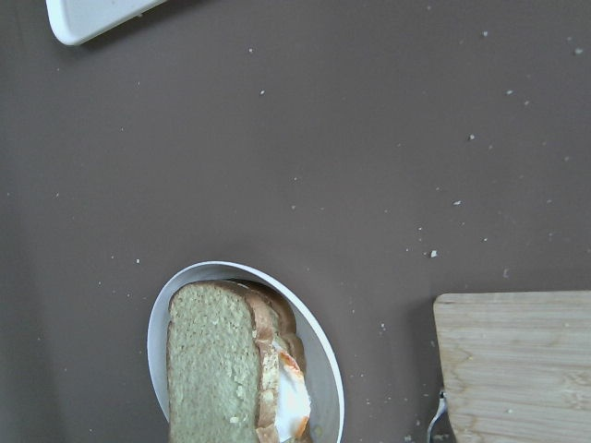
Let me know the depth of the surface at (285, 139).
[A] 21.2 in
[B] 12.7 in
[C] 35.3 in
B

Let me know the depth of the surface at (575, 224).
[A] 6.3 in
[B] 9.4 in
B

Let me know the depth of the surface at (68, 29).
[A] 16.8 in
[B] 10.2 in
A

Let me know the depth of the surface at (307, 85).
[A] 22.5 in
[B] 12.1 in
B

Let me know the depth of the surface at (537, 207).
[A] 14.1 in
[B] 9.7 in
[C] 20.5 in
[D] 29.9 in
B

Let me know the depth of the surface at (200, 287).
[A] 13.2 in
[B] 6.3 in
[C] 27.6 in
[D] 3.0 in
A

